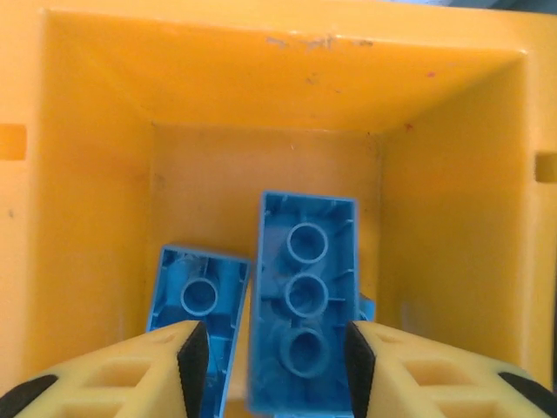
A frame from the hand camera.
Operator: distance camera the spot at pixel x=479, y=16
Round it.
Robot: 3 in.
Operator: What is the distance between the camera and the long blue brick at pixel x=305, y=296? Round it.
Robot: 4 in.
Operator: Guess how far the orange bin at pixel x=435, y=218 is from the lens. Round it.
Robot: 4 in.
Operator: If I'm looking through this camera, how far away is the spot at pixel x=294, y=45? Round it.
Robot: 3 in.
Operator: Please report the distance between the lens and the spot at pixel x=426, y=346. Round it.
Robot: 3 in.
